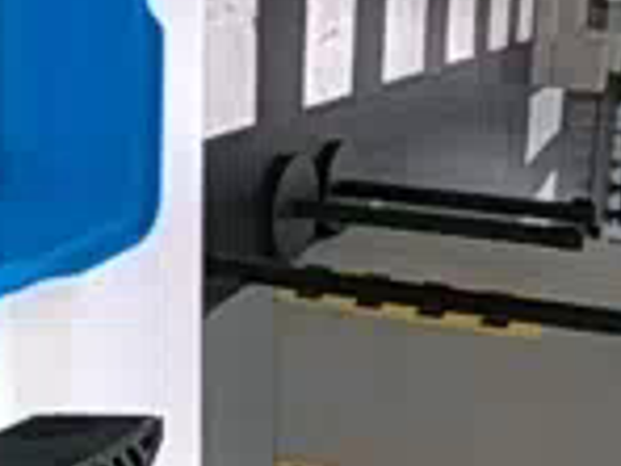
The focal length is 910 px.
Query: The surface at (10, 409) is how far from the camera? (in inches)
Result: That's 22.3 in.
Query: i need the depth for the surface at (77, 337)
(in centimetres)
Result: Around 61.1 cm.
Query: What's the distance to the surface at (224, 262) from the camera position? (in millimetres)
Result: I'd say 1971 mm.
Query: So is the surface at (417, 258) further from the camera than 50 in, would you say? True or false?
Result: True.
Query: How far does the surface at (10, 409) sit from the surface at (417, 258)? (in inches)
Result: Just about 92.9 in.
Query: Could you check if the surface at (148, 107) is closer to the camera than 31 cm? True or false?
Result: False.
